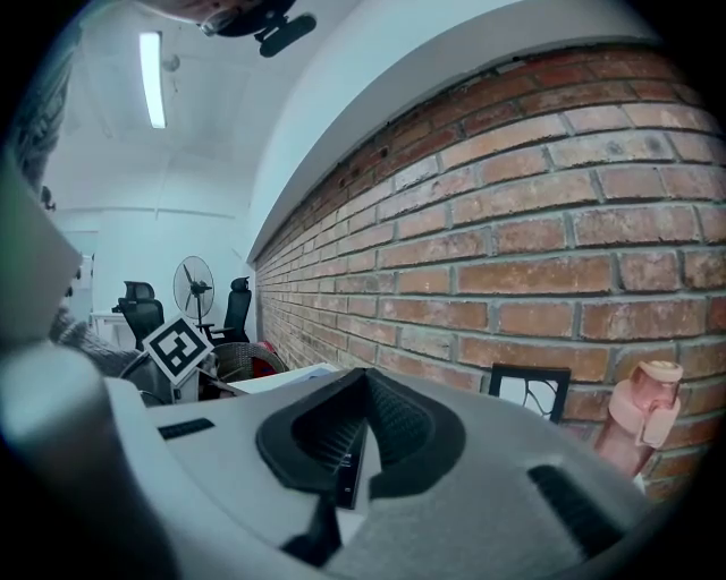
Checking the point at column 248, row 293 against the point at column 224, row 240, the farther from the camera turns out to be the point at column 224, row 240.
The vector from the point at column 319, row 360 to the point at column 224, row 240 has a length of 8 ft.
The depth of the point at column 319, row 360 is 2 ft.
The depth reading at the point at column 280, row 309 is 4 ft.
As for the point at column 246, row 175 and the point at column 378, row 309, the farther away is the point at column 246, row 175.
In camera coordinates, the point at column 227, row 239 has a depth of 7 ft.
